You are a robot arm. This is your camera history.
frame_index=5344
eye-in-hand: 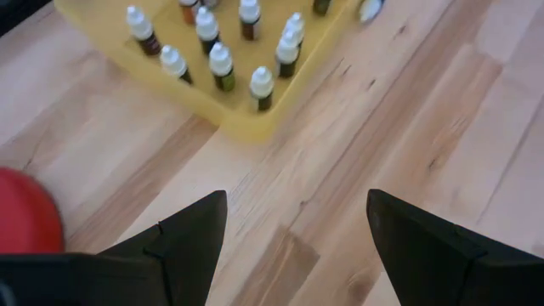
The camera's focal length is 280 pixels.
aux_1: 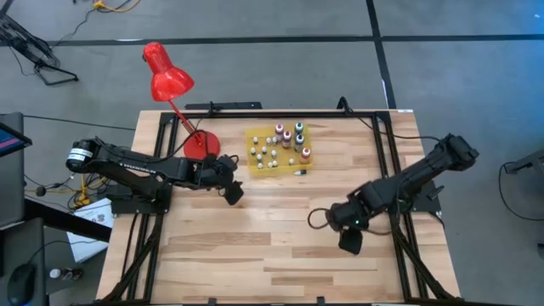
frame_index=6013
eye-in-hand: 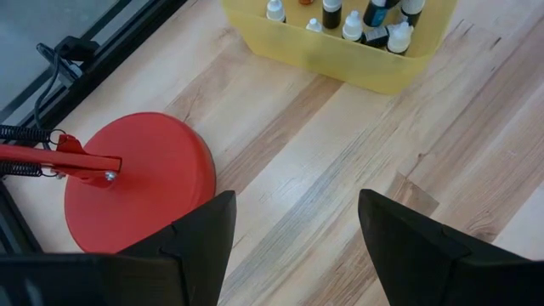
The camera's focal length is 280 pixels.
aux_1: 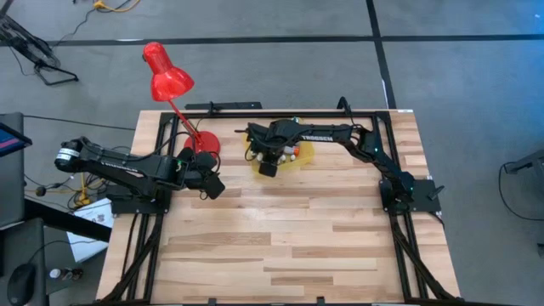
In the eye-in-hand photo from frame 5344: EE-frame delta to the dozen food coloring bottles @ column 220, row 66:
Left: 5.3 cm, up: 4.8 cm, forward: 13.3 cm.
